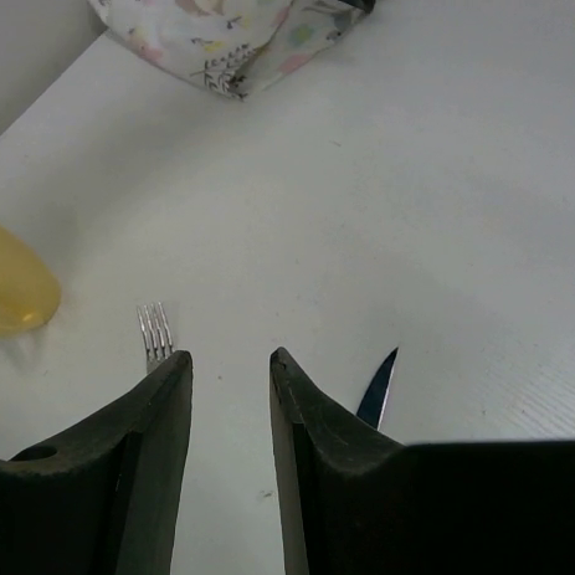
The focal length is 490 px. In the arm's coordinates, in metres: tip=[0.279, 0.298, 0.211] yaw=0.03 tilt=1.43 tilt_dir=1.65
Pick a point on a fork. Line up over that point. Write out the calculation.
Fork: at (154, 325)
Going straight down, the gripper lands at: (343, 475)
Gap right in the picture ≈ -0.137 m
Gap up in the picture ≈ 0.123 m
Picture right, in the arm's axes = (cos(yaw), sin(yaw)) = (cos(0.03), sin(0.03)) = (1.000, 0.030)
Picture up, in the arm's axes = (-sin(yaw), cos(yaw)) = (-0.030, 1.000)
Move = gap right × picture right + gap up × picture up = -0.137 × (1.000, 0.030) + 0.123 × (-0.030, 1.000) = (-0.141, 0.119) m
Target = tip + move = (0.279, 0.298) + (-0.141, 0.119) = (0.138, 0.417) m
Length of the move = √((-0.141)² + 0.119²) = 0.185 m
Lined up before moving (within 0.02 m)? 0.185 ≥ 0.02, so no
